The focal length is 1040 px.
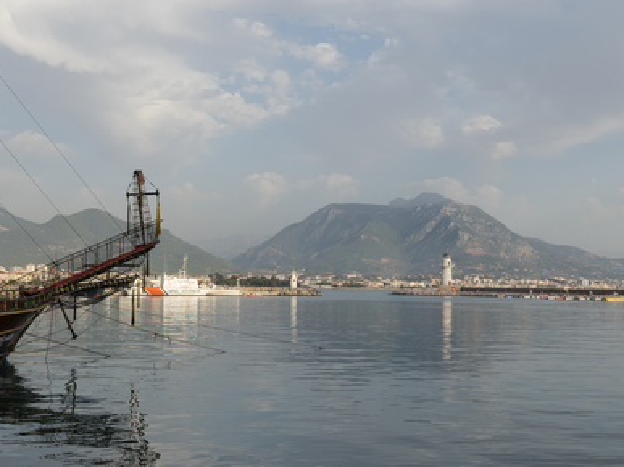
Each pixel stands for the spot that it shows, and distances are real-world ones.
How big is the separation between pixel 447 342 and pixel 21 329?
102 ft

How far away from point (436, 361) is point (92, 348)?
68.9ft

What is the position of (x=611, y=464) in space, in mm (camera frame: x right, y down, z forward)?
(6219, 4779, 21100)

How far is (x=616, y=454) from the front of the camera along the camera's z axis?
73.2 ft

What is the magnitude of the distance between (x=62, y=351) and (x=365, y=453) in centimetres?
3858

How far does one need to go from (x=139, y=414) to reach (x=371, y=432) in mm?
7353

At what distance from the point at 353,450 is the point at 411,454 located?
4.63 feet

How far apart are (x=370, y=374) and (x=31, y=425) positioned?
18.5 metres

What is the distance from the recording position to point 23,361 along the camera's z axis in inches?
2009

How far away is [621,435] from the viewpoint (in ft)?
83.1

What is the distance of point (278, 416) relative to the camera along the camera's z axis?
2896 cm

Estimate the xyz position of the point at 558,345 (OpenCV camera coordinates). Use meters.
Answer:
(15.64, 7.07, 64.56)

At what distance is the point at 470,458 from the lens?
72.0ft

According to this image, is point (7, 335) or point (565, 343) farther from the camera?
point (565, 343)

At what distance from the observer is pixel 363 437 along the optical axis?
2507 cm

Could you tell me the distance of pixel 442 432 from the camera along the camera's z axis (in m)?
25.9

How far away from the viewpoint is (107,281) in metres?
47.4

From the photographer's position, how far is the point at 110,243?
157ft

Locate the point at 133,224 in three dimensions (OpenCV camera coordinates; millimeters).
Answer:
(-7322, -375, 43714)
